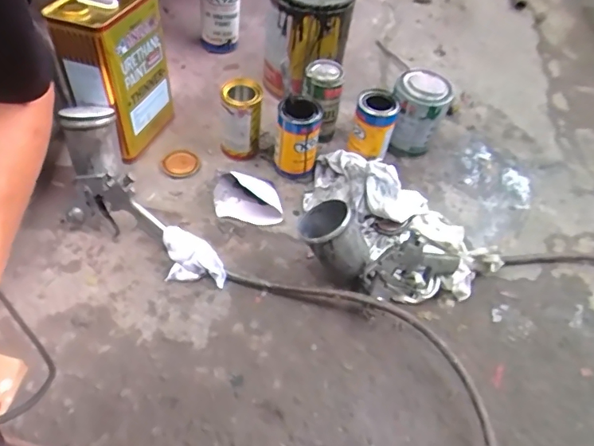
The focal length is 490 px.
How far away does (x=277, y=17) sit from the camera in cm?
88.9

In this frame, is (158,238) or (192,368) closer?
(192,368)

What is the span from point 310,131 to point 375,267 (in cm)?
24.7

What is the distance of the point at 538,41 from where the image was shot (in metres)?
1.242

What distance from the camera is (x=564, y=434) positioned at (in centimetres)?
65.5

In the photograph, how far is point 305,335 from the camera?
0.709m

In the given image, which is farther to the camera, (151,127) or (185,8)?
(185,8)

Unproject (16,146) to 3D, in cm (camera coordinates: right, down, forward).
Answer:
(-17.7, -4.8, 31.1)

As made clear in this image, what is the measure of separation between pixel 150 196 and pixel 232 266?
188 millimetres

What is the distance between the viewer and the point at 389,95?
33.71 inches

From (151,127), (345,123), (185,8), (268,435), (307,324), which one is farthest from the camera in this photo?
(185,8)

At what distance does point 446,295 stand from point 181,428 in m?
0.421

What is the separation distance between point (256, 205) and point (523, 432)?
50.6 cm

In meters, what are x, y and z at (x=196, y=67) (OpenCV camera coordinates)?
(-0.218, -0.337, 1.063)

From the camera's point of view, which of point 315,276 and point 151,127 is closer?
point 315,276

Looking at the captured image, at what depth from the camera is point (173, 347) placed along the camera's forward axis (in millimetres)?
681

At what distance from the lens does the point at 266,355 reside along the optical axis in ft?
2.247

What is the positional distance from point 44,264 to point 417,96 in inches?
26.04

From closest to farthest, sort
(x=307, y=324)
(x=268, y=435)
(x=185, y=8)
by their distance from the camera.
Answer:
(x=268, y=435) < (x=307, y=324) < (x=185, y=8)

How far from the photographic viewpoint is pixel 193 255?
0.718 metres

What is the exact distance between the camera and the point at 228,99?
801mm

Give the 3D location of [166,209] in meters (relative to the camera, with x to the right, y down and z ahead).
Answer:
(-0.216, -0.022, 0.811)

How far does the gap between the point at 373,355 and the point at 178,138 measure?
0.522 metres
